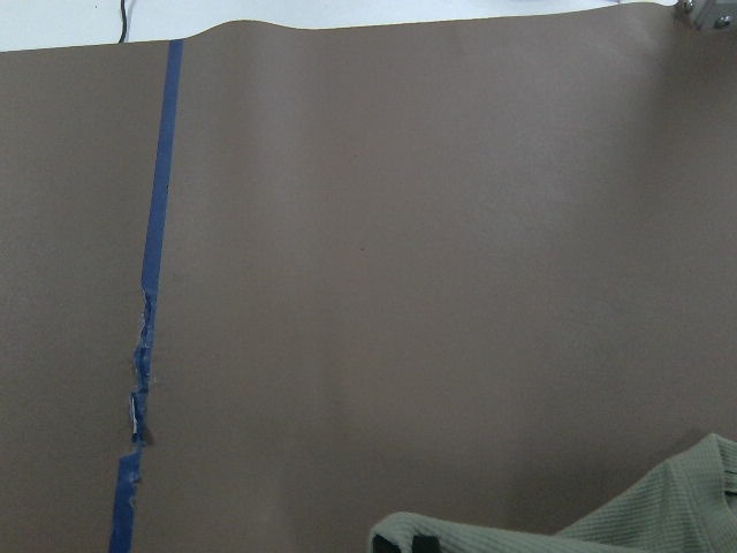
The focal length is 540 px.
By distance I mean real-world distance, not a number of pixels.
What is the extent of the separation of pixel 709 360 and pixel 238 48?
355mm

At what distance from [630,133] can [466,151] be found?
10.7 cm

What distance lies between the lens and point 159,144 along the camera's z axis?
345 mm

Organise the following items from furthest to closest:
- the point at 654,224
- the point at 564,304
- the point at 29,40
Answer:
the point at 29,40, the point at 654,224, the point at 564,304

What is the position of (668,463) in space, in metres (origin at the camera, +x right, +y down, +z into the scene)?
(0.143, 0.088, 0.254)

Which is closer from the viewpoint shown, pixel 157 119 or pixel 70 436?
pixel 70 436

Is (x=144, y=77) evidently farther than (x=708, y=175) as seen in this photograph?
Yes

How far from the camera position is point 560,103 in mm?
356

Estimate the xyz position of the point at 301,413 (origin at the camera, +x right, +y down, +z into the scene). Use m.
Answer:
(-0.034, 0.067, 0.270)

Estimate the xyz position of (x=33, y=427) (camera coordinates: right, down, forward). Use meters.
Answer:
(-0.169, 0.075, 0.269)

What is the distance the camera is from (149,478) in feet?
0.847

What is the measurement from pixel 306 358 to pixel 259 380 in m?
0.027

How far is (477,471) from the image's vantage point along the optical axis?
256 mm

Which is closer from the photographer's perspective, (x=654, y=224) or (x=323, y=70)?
(x=654, y=224)

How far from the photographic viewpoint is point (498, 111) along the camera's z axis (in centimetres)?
35.3

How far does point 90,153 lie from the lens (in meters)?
0.343

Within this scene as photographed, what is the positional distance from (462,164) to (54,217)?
251 mm

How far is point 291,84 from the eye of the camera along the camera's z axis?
36.6cm

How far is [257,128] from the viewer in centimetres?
35.0

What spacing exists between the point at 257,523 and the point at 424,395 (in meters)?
0.100

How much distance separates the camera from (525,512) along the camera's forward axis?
248 mm

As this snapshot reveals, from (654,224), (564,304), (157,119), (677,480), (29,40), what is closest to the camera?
(677,480)

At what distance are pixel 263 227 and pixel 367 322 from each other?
0.284ft
